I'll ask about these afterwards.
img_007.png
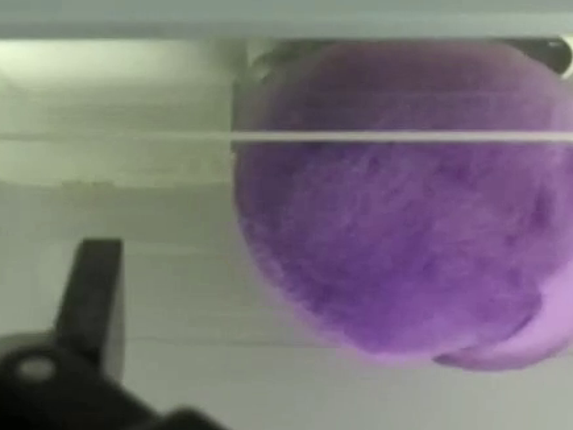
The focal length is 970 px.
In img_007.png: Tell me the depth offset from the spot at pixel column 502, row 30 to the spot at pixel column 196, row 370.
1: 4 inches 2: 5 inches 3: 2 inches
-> 2: 5 inches
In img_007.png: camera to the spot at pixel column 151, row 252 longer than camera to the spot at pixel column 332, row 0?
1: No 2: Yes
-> 2: Yes
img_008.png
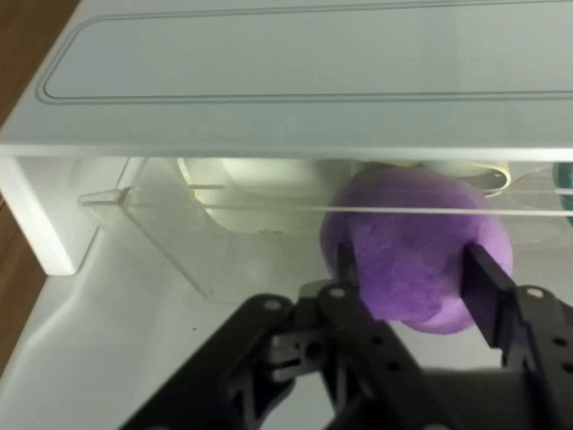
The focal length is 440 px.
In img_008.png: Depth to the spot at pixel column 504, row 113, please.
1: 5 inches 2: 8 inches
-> 1: 5 inches
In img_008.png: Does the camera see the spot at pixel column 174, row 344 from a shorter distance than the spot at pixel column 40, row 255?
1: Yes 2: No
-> 2: No
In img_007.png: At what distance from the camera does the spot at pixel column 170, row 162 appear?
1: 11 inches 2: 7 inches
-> 1: 11 inches
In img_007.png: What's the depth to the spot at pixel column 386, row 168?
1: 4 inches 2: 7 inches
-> 2: 7 inches
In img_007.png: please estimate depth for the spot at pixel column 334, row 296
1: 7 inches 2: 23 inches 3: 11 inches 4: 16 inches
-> 1: 7 inches
